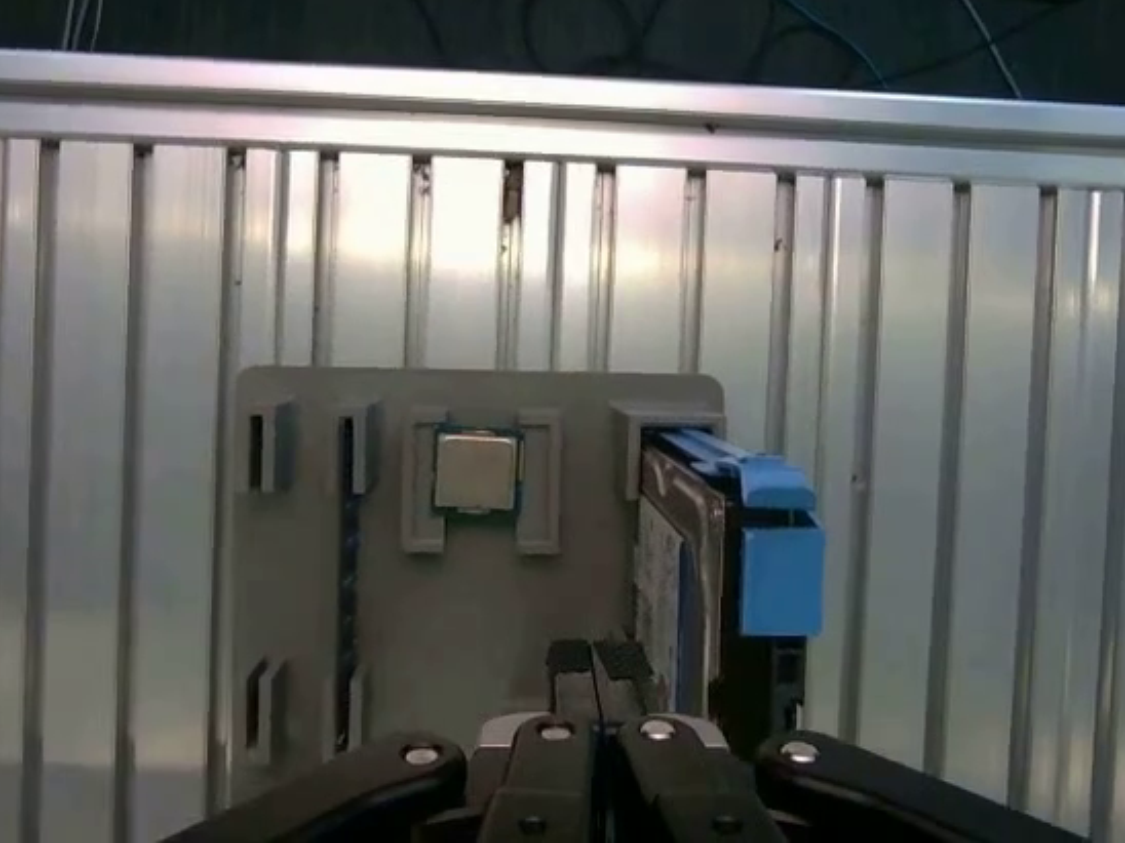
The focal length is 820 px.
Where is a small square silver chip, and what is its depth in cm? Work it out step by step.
Location: (475, 470)
Opposite edges: (473, 514), (477, 432)
Size in the image = √((477 - 473)² + (514 - 432)²) = 82 px
Actual size ≈ 3.4 cm
Depth = focal length · actual size / size in the image = 820 · 3.4 / 82 = 34.0 cm
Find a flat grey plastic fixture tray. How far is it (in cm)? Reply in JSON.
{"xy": [294, 536], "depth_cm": 34.4}
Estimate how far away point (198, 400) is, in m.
0.35
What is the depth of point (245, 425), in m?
0.32
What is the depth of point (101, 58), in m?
0.34
